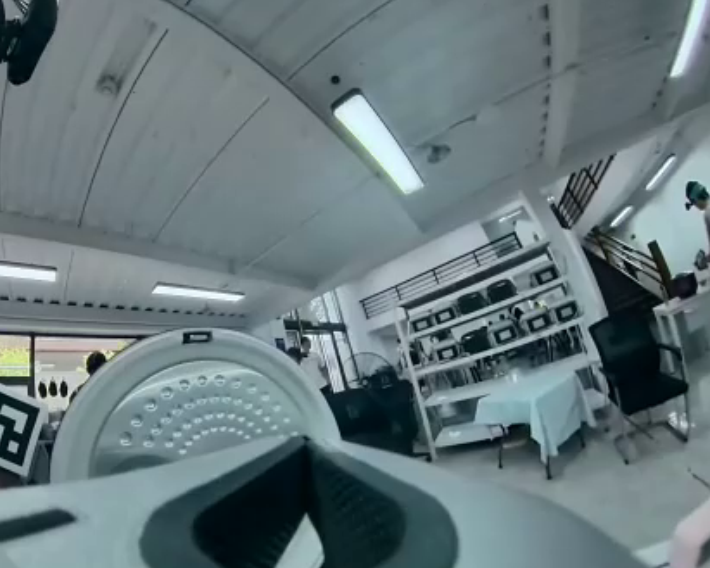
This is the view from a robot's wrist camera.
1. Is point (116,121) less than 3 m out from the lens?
yes
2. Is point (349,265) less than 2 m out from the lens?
no
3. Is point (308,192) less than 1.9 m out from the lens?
no
